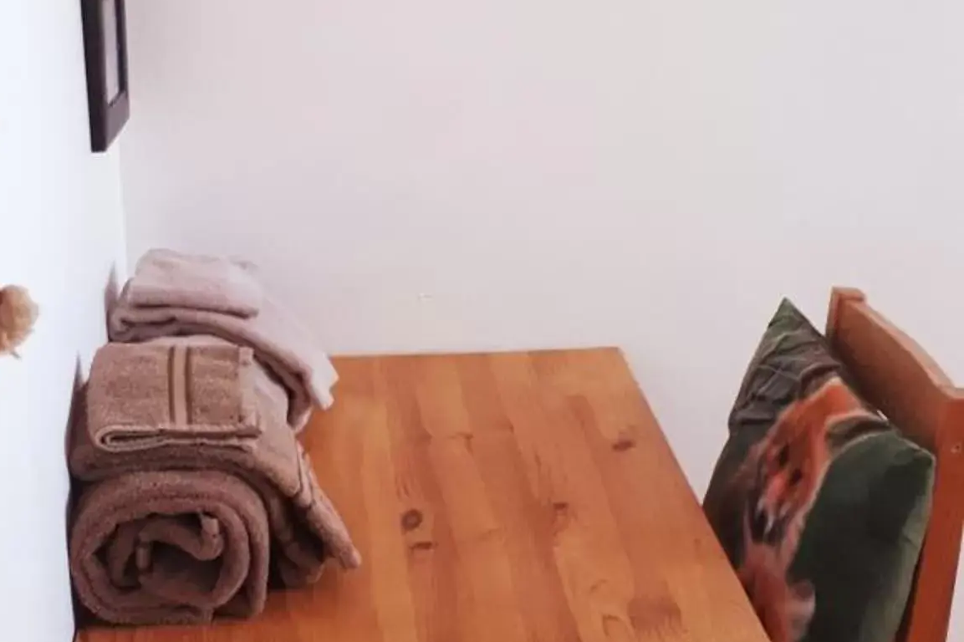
Work out how far the folded towel near (x=191, y=486) is from the camera's viewpoint. Give it in m. 1.69 m
The point at (x=185, y=230) vs the point at (x=236, y=597), which is nearer the lens? the point at (x=236, y=597)
Estimate the camera's range to the green cushion near (x=812, y=564). Give it in m. 1.74 m
depth from camera for the pale pink towel near (x=226, y=316)
Give it in m. 1.95 m
Report the point-to-point distance between the pale pink towel near (x=226, y=316) and the green cushion near (x=812, y=564). Give it in m. 0.54 m
